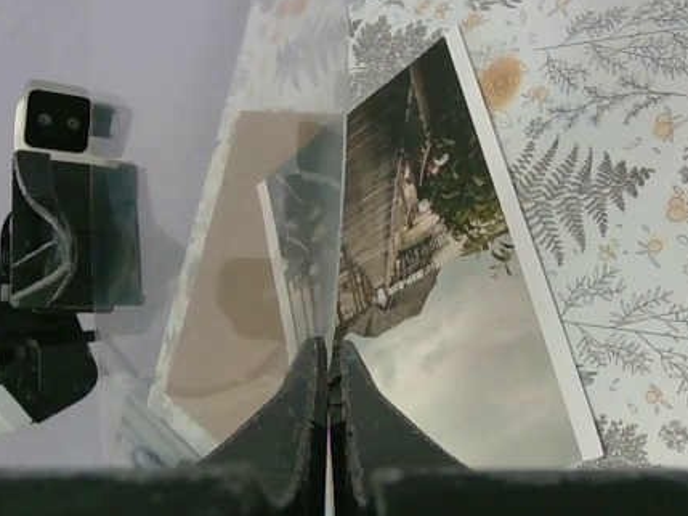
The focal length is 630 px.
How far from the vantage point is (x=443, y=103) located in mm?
578

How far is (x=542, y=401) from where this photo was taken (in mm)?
447

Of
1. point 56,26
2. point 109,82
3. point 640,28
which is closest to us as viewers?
point 640,28

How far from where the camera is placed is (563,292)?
0.452m

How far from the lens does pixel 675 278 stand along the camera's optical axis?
1.302 feet

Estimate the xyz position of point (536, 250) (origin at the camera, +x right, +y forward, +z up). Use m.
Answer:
(0.145, 0.476, 0.005)

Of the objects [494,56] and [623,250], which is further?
[494,56]

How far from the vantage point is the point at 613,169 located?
0.443 m

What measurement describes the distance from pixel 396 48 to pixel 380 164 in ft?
0.399

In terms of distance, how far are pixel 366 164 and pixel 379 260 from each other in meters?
0.106

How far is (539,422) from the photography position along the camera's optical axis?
0.445 meters

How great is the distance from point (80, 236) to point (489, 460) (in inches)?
13.01

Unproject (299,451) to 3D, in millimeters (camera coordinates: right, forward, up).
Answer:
(-6, 82, -25)

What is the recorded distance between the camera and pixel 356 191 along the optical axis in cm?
64.5

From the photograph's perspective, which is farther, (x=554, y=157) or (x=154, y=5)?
(x=154, y=5)

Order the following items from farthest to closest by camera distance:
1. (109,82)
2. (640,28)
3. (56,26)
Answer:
(109,82), (56,26), (640,28)

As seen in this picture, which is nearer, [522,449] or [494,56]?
[522,449]

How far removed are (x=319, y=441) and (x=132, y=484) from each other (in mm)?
59

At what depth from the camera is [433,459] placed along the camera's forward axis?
79mm

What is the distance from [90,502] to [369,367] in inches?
21.97

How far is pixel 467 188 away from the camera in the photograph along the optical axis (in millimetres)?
539

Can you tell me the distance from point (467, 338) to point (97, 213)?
29.5cm

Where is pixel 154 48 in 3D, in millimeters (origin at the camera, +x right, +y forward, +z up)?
(-265, 883, 293)
